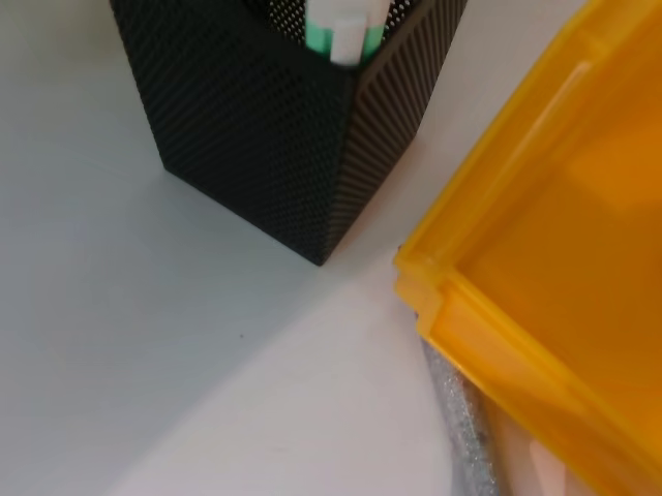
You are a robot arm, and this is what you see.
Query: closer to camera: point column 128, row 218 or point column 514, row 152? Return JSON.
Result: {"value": "point column 514, row 152"}
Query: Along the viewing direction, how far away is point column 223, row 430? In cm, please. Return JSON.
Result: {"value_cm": 20.1}
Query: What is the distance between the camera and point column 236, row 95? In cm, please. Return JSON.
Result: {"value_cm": 15.8}
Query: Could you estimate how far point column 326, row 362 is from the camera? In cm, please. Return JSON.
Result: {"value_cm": 21.3}
